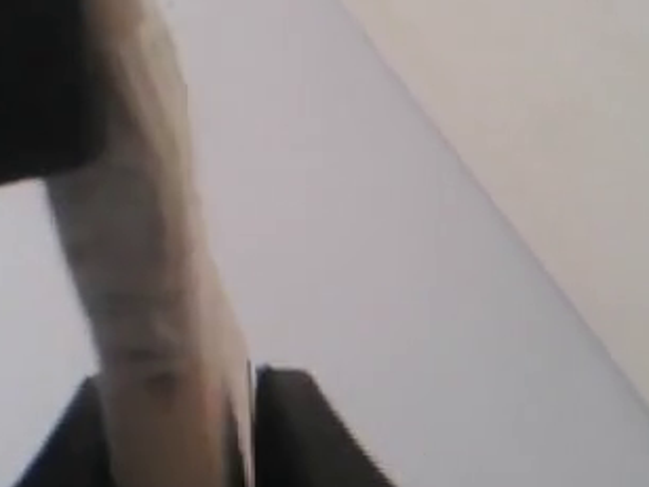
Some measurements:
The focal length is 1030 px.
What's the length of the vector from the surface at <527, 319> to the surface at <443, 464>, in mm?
Close to 75 millimeters.

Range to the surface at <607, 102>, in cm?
Maybe 35.0 centimeters.

